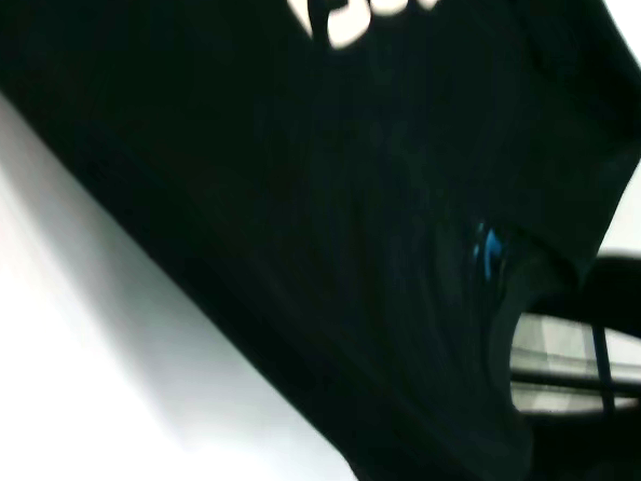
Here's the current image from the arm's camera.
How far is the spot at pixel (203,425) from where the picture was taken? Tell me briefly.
19.8 centimeters or so.

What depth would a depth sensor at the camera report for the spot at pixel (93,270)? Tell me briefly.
It's about 17.1 centimeters away.

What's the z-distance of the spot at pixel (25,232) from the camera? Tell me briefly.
About 15.7 centimeters.

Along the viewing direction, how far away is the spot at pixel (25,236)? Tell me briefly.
15.7 centimeters.

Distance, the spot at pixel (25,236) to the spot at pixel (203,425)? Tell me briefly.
That's roughly 7.8 centimeters.

